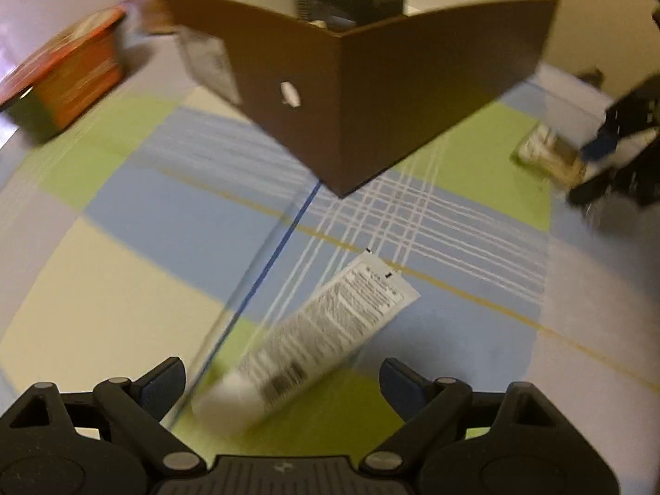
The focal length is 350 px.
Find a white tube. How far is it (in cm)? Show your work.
Position in the image: (365, 296)
Opposite edges: (280, 323), (324, 374)
Apparent span = √((324 − 280)² + (374 − 323)²) = 67 px
Real span ≈ 4.0 cm
Depth = focal length × real span ÷ apparent span = 350 × 4.0 ÷ 67 = 20.9 cm
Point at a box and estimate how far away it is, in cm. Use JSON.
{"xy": [355, 99], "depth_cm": 16.2}
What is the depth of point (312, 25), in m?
0.132
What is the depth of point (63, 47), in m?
0.278
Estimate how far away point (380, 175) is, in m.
0.241
